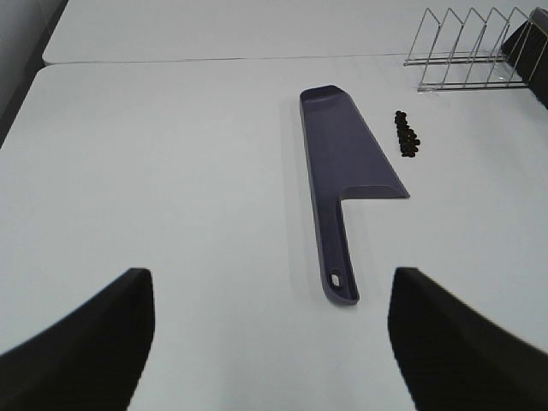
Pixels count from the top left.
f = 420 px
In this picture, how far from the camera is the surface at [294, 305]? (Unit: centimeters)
40.7 centimeters
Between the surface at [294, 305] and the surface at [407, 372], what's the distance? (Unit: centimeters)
30.6 centimeters
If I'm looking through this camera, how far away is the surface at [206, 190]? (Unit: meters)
0.508 meters
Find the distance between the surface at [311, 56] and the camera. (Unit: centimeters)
72.1 centimeters
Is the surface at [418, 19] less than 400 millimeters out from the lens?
no
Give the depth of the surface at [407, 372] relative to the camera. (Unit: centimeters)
10.9 centimeters
